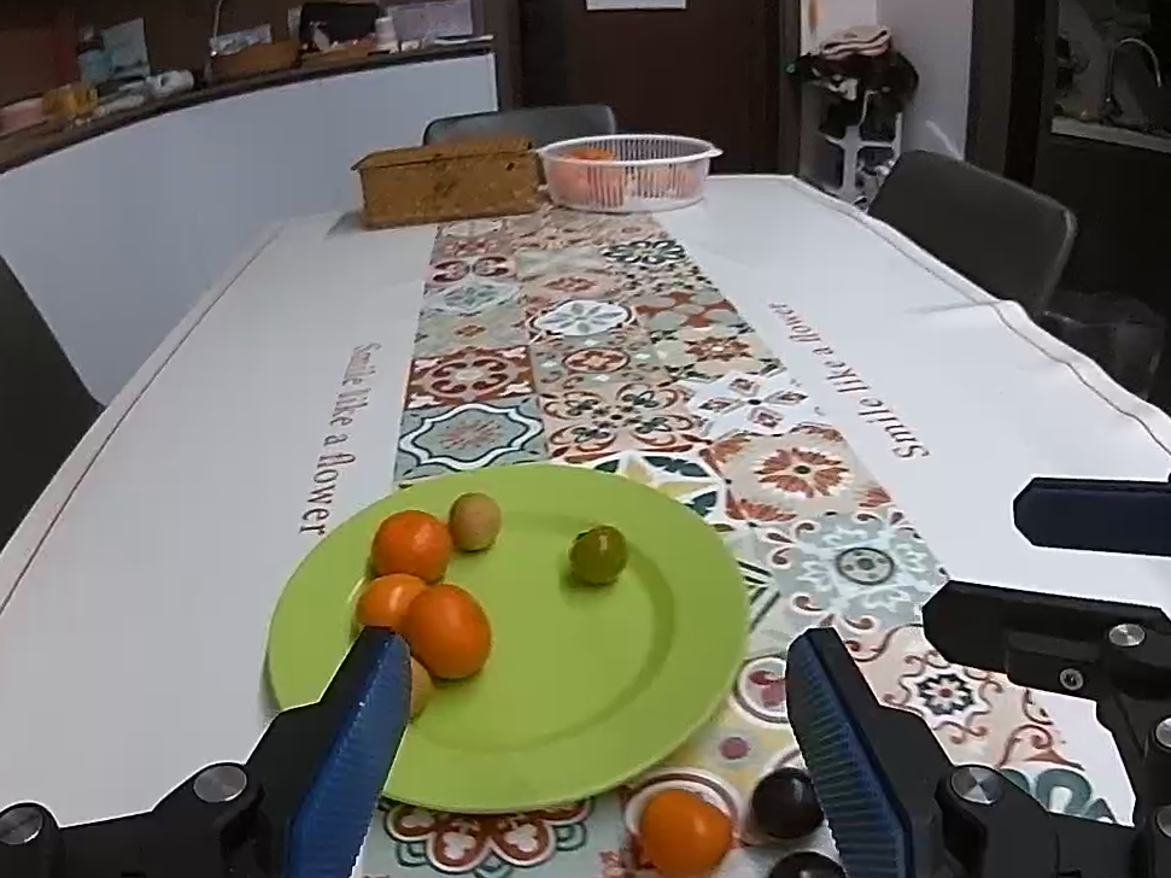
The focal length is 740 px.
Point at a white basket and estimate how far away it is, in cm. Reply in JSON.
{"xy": [637, 173], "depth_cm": 95.4}
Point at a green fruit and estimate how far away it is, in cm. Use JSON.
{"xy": [596, 559], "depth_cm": 35.2}
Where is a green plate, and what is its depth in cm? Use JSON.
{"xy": [596, 684], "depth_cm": 30.8}
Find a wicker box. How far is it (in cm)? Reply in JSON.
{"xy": [489, 177], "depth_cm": 99.5}
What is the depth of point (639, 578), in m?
0.363
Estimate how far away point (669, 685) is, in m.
0.293
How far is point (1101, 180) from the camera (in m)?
1.797
